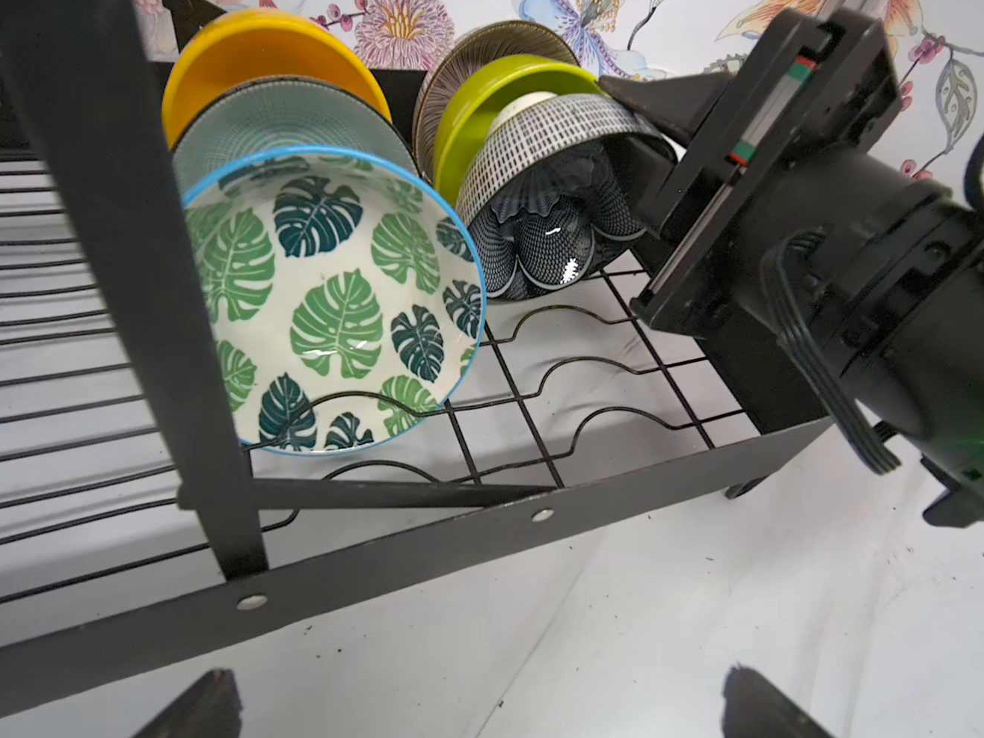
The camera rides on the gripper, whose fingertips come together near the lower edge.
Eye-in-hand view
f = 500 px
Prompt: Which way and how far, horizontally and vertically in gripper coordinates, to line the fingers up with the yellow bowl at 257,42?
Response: 96 mm to the left and 126 mm up.

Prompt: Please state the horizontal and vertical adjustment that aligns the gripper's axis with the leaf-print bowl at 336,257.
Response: 61 mm to the left and 47 mm up.

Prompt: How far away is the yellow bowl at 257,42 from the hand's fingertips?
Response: 261 mm.

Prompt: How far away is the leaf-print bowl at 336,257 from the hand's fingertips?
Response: 183 mm.

